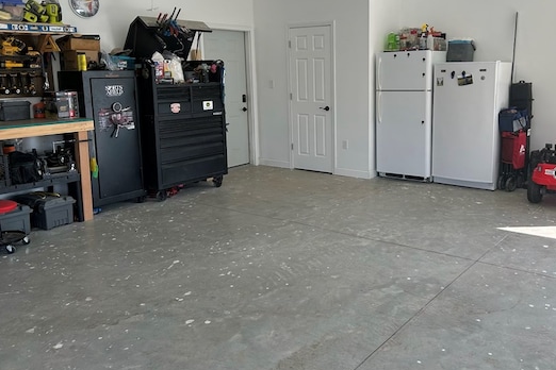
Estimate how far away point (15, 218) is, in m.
4.375
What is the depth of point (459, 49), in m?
6.168
